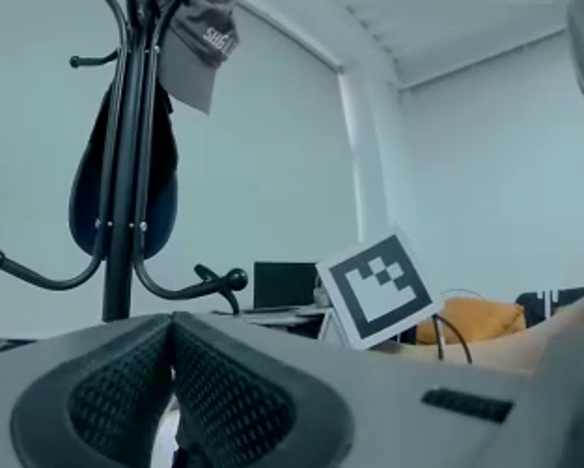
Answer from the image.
> How much distance lies between the point at (180, 293) and the point at (409, 77), point to point in millimetres? No need to be exact. Tell me briefly.
~3378mm
> Find the distance between the point at (286, 13) and the camera. Answer in millimetres. No need to be exact. Tell me briefly.
Around 1660mm.
> Estimate the camera's range to the point at (418, 174). Answer in millimetres. No need to be exact. Tell me briefly.
Approximately 2889mm.
